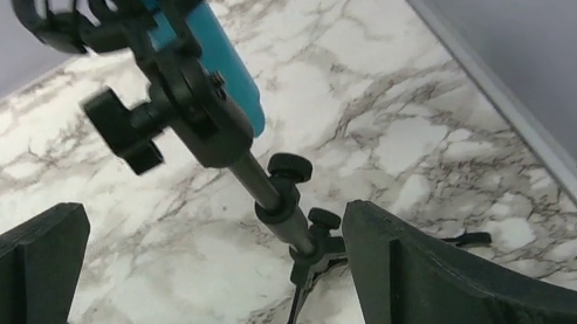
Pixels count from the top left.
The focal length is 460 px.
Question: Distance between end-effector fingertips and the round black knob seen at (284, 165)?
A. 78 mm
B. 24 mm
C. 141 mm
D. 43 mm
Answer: A

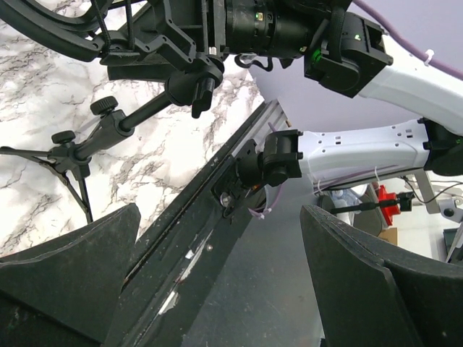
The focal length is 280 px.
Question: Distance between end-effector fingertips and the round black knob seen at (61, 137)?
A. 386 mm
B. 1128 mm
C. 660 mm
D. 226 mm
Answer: D

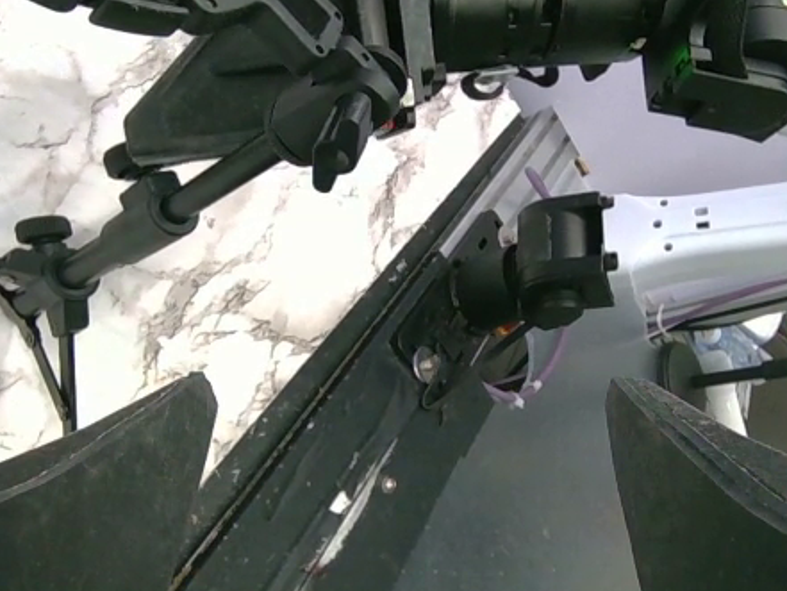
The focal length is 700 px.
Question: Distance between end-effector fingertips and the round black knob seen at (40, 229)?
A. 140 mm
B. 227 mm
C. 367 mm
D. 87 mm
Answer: B

